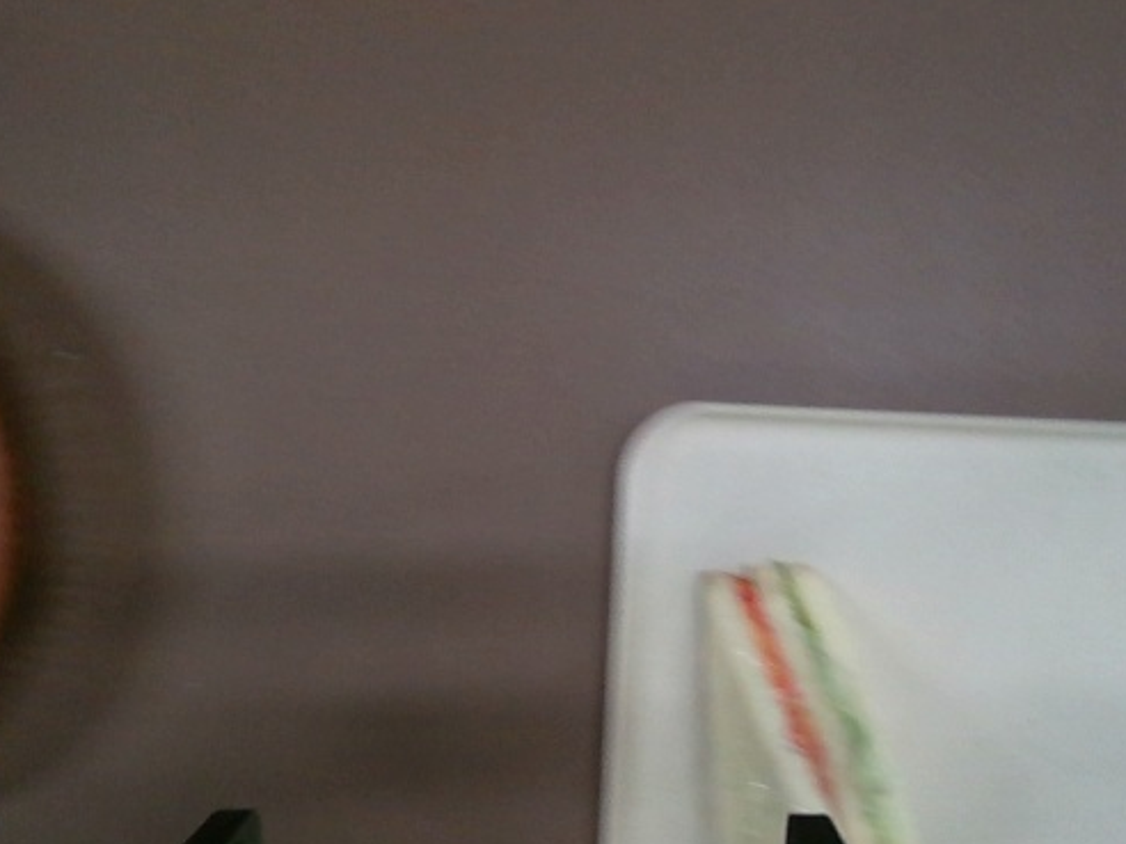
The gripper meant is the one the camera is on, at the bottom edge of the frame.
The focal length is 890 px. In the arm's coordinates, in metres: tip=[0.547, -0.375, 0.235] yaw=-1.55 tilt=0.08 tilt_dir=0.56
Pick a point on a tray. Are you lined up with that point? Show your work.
Tray: pixel (1095, 664)
Going straight down, the gripper lands at: (588, 610)
Error right in the image ~ 0.220 m
Error up in the image ~ -0.025 m
Image right, in the arm's axes = (cos(yaw), sin(yaw)) = (cos(-1.55), sin(-1.55)) = (0.021, -1.000)
Image up, in the arm's axes = (-sin(yaw), cos(yaw)) = (1.000, 0.021)
Move = error right * image right + error up * image up = 0.220 * (0.021, -1.000) + (-0.025) * (1.000, 0.021) = (-0.020, -0.221) m
Target = tip + move = (0.547, -0.375) + (-0.020, -0.221) = (0.527, -0.596) m
Distance to move = sqrt((-0.020)**2 + (-0.221)**2) = 0.222 m
Lined up (within 0.02 m)? 0.222 >= 0.02, so no
